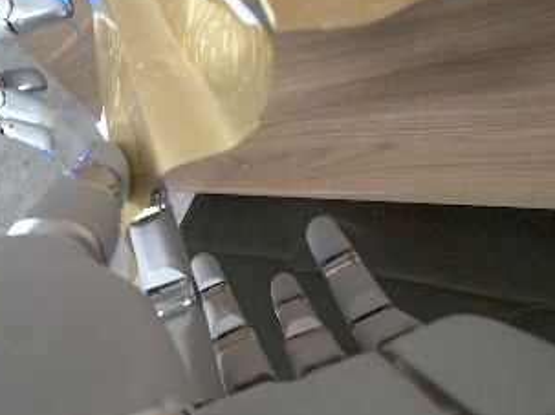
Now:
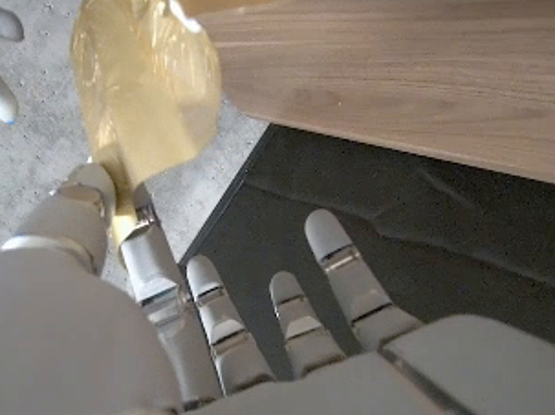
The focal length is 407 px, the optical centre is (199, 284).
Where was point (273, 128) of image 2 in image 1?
[199, 197]
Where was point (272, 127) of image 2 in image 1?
[197, 196]
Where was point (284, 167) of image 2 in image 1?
[212, 229]
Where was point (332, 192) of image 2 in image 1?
[252, 243]
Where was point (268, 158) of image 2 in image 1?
[198, 223]
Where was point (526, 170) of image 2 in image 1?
[396, 196]
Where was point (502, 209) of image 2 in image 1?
[387, 231]
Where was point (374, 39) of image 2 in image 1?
hidden
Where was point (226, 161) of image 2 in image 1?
hidden
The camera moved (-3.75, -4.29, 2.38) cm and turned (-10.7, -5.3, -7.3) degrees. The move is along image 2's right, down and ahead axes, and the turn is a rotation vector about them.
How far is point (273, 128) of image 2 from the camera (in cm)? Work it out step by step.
Same point in image 1: (199, 197)
Lens distortion: small, but non-square pixels can throw off triangulation
Depth by eye ≈ 84.4 cm
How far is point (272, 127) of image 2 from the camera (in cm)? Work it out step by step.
Same point in image 1: (197, 196)
Lens distortion: small, but non-square pixels can throw off triangulation
Depth by eye ≈ 85.2 cm
